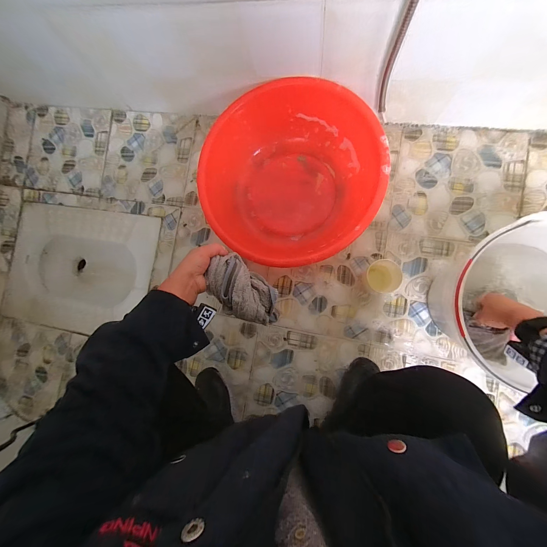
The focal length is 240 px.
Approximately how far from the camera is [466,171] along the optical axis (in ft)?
2.025

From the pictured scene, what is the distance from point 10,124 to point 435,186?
1479mm

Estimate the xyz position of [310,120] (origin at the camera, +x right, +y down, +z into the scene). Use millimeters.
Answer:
(97, -399, 622)

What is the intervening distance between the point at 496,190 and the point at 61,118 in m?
1.407

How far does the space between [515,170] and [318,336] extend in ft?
2.118

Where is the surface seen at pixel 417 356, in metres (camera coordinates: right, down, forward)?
(0.362, 0.209, 0.603)

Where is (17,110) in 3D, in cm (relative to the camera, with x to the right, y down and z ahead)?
(-95.0, -60.6, 88.7)

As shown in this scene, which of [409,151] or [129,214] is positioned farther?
[129,214]

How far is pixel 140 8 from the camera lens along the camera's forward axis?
0.510 m

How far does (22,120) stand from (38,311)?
0.708m

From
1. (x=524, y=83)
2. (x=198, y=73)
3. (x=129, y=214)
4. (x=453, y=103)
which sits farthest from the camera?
(x=129, y=214)

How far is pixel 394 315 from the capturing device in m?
0.618

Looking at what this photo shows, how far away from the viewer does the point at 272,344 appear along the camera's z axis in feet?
2.163

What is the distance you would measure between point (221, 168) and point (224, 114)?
0.123 metres

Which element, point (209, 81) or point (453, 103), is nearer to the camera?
point (453, 103)

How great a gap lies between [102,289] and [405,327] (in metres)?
1.053

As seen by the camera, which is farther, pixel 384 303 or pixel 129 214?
pixel 129 214

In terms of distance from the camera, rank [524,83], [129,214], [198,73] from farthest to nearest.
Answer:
1. [129,214]
2. [198,73]
3. [524,83]

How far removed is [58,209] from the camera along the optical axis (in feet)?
2.817

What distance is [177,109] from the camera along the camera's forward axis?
2.475ft

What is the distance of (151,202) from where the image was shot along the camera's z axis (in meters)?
0.760

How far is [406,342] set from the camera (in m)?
0.608

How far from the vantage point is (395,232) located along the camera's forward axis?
2.067 feet
